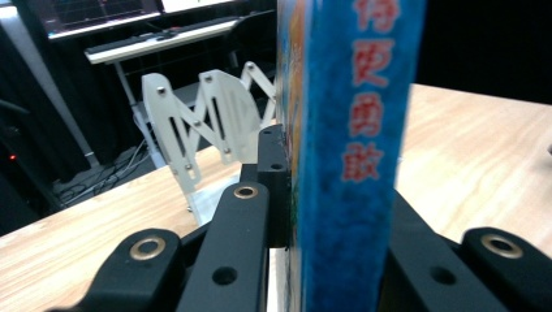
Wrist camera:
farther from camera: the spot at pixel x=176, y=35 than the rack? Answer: yes
